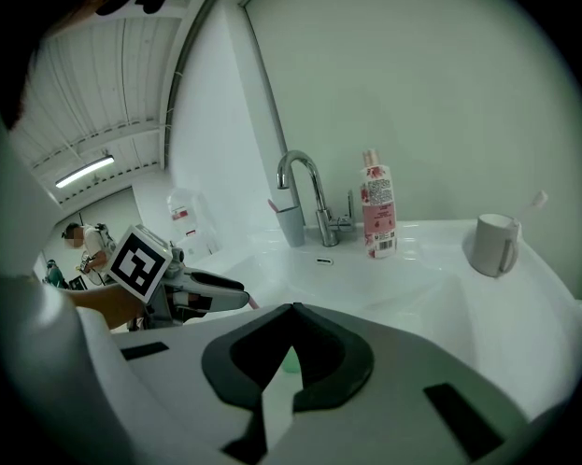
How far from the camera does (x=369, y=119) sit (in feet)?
1.123

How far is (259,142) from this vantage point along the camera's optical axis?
0.516m

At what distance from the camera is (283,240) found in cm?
55.4

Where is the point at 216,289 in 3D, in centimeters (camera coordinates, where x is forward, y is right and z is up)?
(17.6, -10.4, -8.0)

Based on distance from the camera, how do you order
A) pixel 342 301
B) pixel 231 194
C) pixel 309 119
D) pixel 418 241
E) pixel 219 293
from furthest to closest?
pixel 231 194 > pixel 309 119 > pixel 342 301 > pixel 418 241 > pixel 219 293

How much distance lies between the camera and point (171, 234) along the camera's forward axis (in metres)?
3.116

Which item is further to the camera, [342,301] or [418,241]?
[342,301]

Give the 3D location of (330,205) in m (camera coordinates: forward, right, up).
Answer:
(0.565, 0.161, 0.110)

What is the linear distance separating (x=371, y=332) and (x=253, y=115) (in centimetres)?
72.0

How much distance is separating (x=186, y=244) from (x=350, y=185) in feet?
5.042

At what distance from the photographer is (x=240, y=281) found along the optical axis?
48.8 centimetres

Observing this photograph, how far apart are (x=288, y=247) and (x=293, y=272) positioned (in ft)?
0.272

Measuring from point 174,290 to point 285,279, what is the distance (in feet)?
1.226

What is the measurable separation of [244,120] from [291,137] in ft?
0.724

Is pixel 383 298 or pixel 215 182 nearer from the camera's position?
pixel 383 298

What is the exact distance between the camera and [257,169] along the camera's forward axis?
564 mm

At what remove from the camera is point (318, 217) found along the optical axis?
38.1 cm

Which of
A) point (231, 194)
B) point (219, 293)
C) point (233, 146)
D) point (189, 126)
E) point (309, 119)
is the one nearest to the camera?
point (219, 293)

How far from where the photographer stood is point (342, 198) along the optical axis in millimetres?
517

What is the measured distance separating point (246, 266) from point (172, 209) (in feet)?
4.228

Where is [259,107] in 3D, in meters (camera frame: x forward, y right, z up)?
(0.498, -0.141, 0.549)

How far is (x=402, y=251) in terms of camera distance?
0.261 metres

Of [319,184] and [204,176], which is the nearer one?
[319,184]
